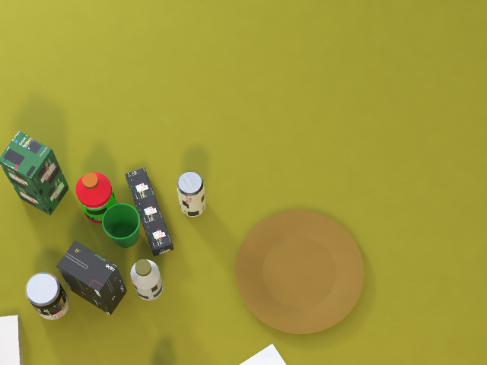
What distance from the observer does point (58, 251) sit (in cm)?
202.1

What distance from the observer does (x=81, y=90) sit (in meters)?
2.153

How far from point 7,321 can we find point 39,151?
343mm

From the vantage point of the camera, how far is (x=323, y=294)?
1.987 meters

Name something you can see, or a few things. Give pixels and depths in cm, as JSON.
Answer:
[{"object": "box", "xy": [92, 277], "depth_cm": 181.8}]

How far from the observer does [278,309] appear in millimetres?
1971

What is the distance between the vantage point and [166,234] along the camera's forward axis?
1.995m

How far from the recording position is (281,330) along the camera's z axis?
6.391 feet

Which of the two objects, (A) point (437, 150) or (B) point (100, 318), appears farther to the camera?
(A) point (437, 150)

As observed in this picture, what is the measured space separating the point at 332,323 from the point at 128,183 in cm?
50.4

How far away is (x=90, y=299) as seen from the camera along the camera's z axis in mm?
1941

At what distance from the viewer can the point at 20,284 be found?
6.547 feet

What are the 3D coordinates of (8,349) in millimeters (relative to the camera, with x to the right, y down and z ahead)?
(-453, 322, 1915)

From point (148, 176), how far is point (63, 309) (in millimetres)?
319

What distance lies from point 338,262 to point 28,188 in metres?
0.633

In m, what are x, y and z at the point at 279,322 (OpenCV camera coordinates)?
(0.071, 0.275, 1.956)

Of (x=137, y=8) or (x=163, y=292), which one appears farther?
(x=137, y=8)
